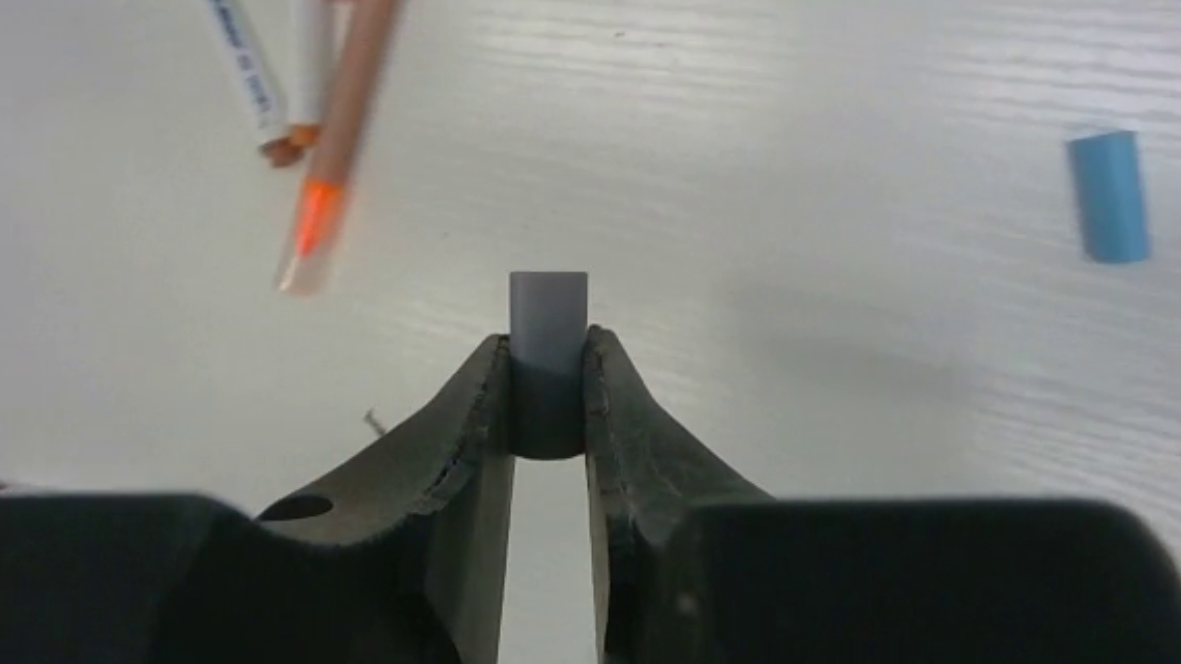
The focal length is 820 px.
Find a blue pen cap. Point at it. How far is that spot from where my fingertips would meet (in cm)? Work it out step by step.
Where the fingertips would meet: pixel (551, 352), depth: about 14.9 cm
Blue pen cap: pixel (1105, 158), depth: about 19.1 cm
Ahead = object depth - fingertip depth = 19.1 - 14.9 = 4.2 cm
Right of the fingertips: about 12.9 cm
Down from the fingertips: about -4.0 cm
Distance = sqrt(ahead^2 + right^2 + down^2) = sqrt(4.2^2 + 12.9^2 + (-4.0)^2) = 14.1 cm
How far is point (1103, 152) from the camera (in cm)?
19.2
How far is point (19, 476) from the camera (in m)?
0.328
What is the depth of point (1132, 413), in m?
0.199
